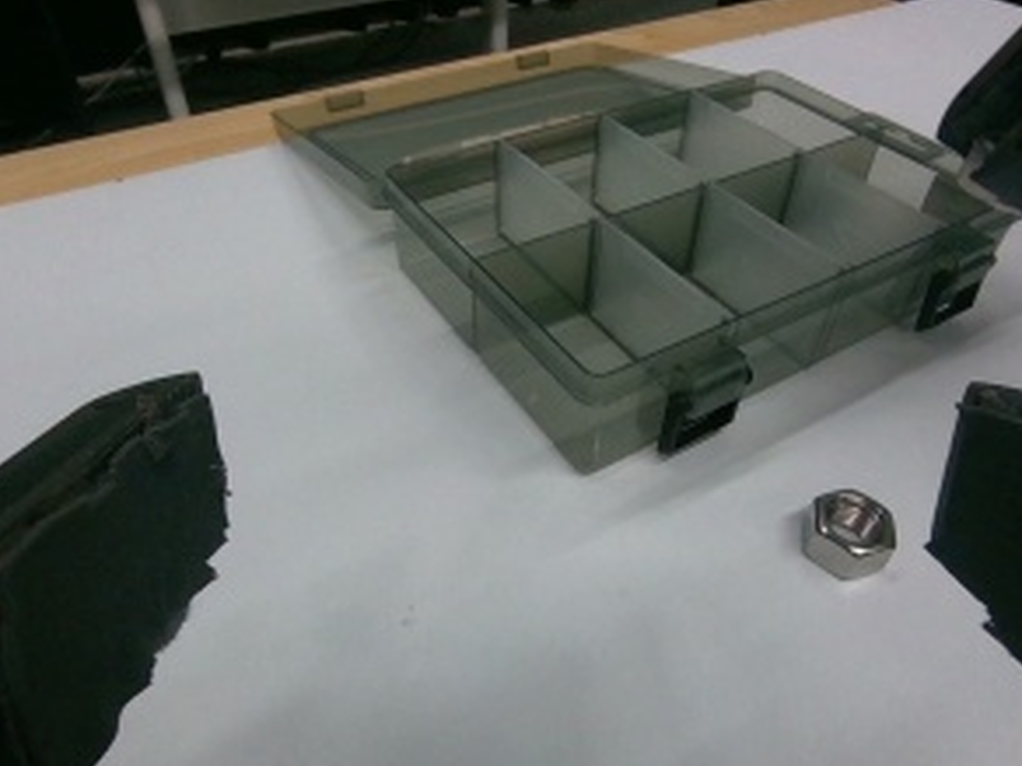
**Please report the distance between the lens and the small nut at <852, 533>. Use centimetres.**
19.7 cm

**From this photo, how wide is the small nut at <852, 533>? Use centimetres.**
2.3 cm

